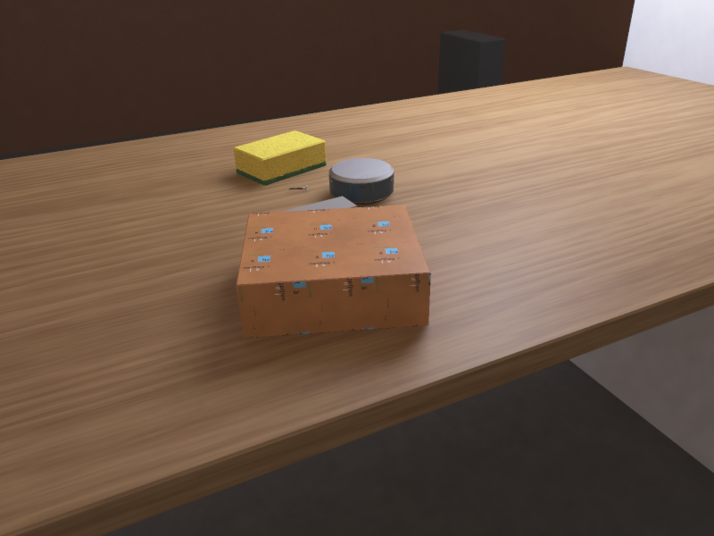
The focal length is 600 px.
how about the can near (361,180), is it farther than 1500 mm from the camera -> no
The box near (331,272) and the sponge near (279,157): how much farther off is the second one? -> The additional distance from the camera to the sponge near (279,157), beyond the box near (331,272), is 319 mm.
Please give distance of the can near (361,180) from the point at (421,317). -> In the real scene, the can near (361,180) and the point at (421,317) are separated by 273 mm, point to point.
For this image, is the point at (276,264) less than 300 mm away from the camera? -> no
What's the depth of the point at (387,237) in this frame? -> In this image, the depth of the point at (387,237) is roughly 559 mm.
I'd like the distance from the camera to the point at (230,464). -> Measured from the camera, the point at (230,464) is 405 mm away.
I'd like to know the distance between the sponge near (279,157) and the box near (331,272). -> The real-world distance between the sponge near (279,157) and the box near (331,272) is approximately 365 mm.
